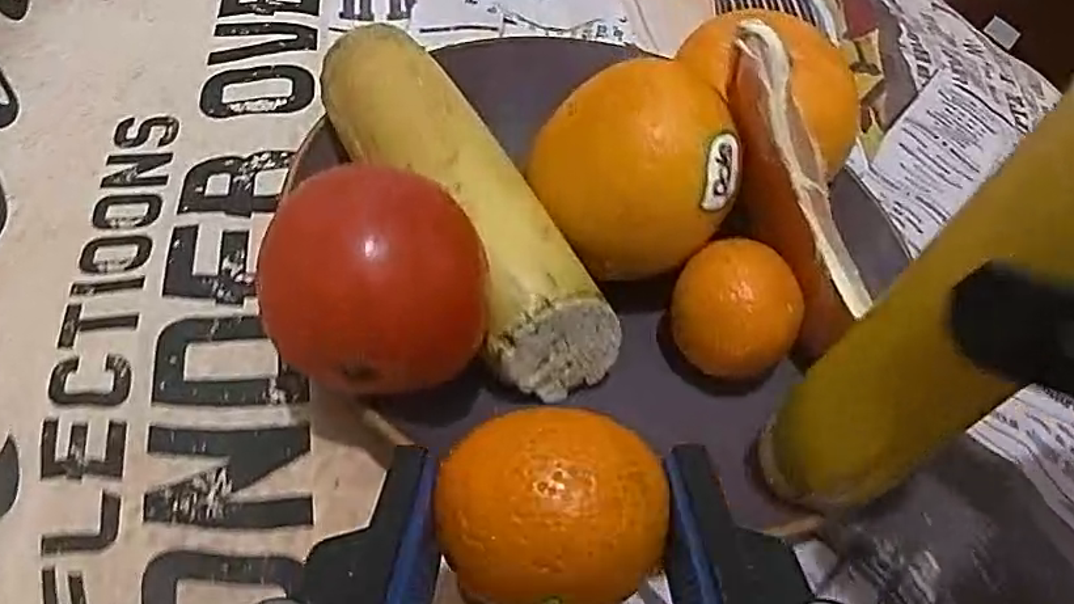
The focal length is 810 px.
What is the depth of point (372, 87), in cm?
20.8
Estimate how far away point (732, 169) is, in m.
0.202
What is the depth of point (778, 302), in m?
0.202
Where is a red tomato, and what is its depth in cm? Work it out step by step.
Pixel: (368, 267)
Opposite edges: (371, 165), (371, 395)
Size in pixels = 395 − 165 = 230 px
Physical size ≈ 4.6 cm
Distance from the camera = focal length × physical size / size in pixels = 810 × 4.6 / 230 = 16.2 cm
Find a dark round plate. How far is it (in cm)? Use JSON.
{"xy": [514, 79], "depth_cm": 27.3}
